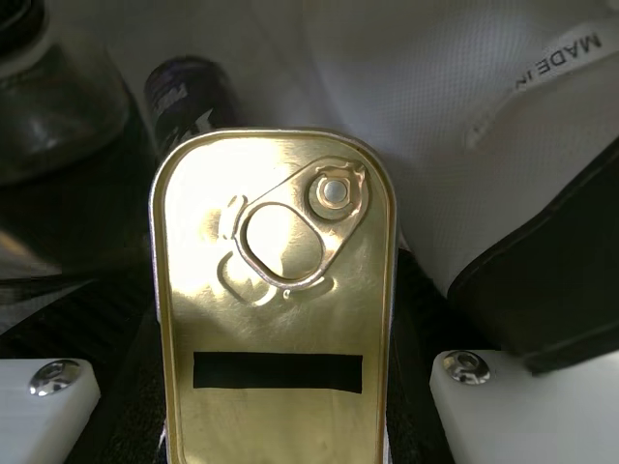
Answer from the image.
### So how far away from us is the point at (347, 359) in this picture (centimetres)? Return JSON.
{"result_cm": 8.6}

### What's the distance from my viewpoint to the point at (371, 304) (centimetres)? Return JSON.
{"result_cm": 8.4}

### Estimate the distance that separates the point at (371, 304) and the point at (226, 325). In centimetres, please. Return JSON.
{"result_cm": 3.3}

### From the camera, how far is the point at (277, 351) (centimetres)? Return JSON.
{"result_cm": 8.5}

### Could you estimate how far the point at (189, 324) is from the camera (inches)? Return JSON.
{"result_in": 3.3}

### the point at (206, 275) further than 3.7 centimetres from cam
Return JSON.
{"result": true}

